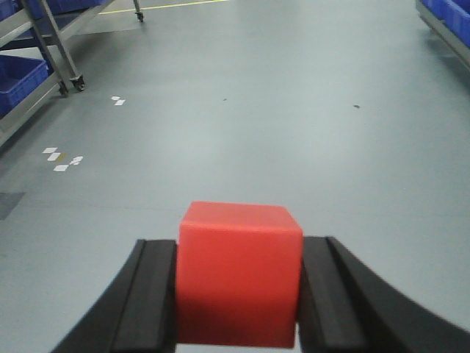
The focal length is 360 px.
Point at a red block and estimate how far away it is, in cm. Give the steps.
Pixel: (239, 262)
Opposite edges: (176, 271), (298, 278)
Size in pixels = sqrt((298 - 176)^2 + (278 - 271)^2) = 122 px
Actual size ≈ 3.9 cm
Distance = focal length * actual size / size in pixels = 360 * 3.9 / 122 = 11.5 cm
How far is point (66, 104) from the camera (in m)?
2.398
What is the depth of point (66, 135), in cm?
207.5
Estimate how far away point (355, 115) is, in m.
1.797
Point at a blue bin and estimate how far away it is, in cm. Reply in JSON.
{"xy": [17, 71], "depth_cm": 232.5}
